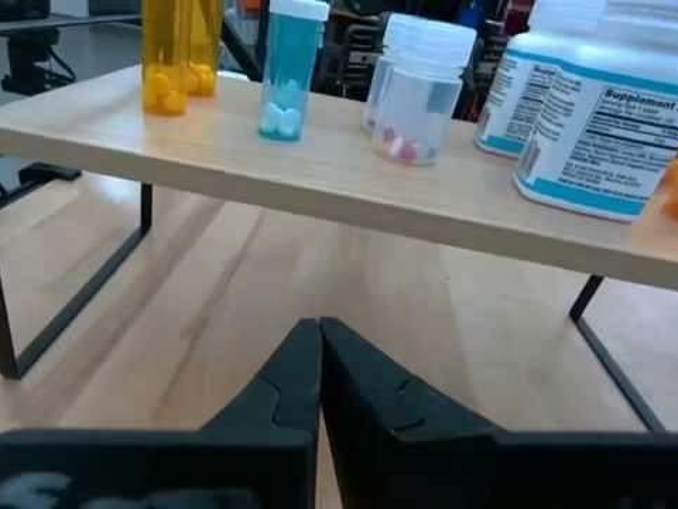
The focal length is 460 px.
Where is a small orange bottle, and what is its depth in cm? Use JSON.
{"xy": [167, 37], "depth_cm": 21.4}
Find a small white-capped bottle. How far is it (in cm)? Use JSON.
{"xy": [632, 91], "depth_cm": 17.2}
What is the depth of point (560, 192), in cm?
19.6
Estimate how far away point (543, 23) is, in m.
0.23
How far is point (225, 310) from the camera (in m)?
0.34
